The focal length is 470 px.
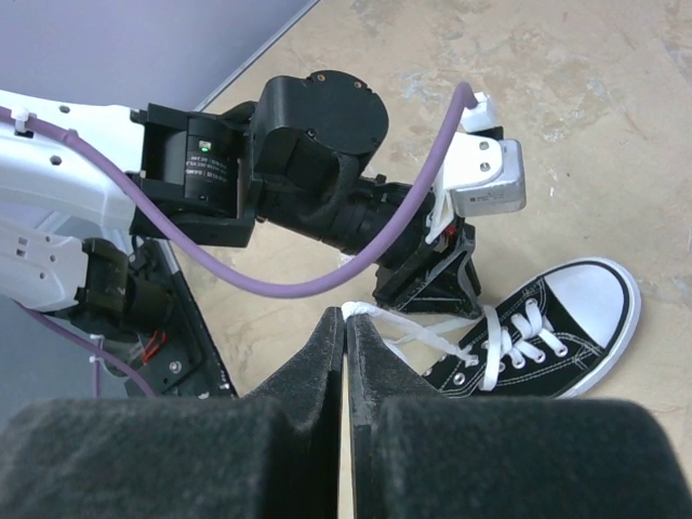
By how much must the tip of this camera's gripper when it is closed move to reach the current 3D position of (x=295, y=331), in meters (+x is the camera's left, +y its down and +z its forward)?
(0.053, 0.059, 0.350)

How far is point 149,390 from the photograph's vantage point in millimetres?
544

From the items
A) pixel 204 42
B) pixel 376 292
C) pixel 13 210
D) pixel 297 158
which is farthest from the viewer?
pixel 13 210

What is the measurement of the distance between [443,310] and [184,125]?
24.3 cm

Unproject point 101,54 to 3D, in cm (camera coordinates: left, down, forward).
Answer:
(31.9, -26.7, 61.3)

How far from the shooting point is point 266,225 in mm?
560

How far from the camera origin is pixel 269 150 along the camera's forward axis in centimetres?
25.7

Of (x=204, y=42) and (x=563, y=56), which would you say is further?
(x=204, y=42)

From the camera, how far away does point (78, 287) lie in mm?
440

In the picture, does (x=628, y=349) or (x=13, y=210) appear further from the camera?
(x=13, y=210)

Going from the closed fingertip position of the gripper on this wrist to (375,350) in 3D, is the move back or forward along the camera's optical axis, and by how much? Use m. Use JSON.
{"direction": "back", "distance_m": 0.046}

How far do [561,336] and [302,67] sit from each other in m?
0.46

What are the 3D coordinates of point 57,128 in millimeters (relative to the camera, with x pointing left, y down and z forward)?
(156, -71, 255)

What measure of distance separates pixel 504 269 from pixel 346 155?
232 mm

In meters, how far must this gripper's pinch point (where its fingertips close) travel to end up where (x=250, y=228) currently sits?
0.16

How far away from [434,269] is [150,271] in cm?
41.1

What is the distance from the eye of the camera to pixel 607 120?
425 mm

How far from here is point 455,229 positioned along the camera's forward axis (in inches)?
12.23

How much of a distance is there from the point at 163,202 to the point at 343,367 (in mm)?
207

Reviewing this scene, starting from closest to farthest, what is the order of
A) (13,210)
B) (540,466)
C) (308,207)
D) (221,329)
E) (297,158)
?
(540,466), (297,158), (308,207), (221,329), (13,210)

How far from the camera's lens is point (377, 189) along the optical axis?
1.068 feet

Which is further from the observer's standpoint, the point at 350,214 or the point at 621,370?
the point at 621,370

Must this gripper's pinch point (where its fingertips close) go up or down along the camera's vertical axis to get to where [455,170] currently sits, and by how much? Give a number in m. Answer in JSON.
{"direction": "up", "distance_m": 0.071}

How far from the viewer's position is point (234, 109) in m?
0.31

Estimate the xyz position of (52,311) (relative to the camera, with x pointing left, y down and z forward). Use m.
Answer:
(0.282, 0.050, 0.450)

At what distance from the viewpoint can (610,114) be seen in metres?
0.43

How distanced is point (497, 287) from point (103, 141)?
0.33m
